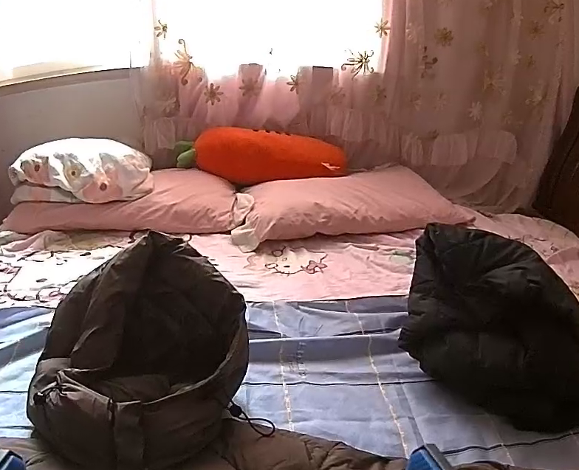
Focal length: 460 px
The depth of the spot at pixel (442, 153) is 1596 millimetres.
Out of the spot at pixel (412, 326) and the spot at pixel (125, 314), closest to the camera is the spot at pixel (125, 314).
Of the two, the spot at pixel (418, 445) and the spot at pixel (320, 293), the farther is the spot at pixel (320, 293).
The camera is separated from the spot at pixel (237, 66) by 1430 millimetres.
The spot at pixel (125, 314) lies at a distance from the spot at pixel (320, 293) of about 451 millimetres.
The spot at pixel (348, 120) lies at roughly 1541 millimetres from the camera.
